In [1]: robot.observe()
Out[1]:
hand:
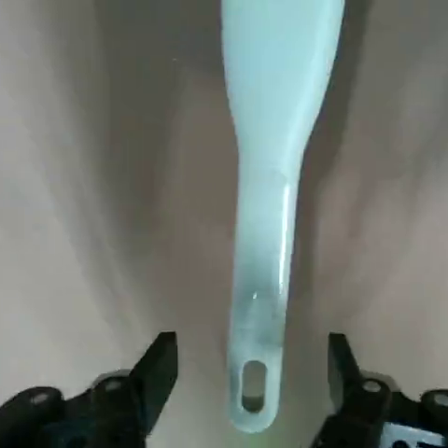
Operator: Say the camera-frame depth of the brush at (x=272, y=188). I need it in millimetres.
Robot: Roughly 139 mm
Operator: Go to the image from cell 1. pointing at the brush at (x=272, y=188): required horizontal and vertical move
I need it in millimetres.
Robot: 8 mm to the right and 68 mm up
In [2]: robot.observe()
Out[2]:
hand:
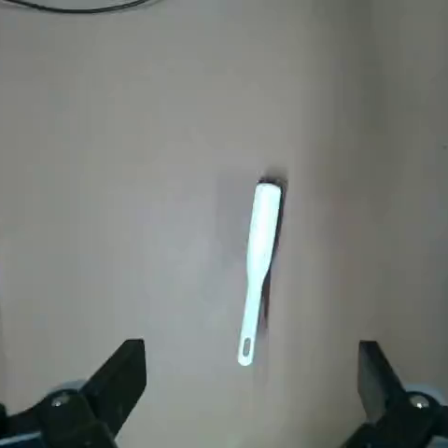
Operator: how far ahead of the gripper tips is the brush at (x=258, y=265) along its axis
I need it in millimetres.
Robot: Roughly 405 mm
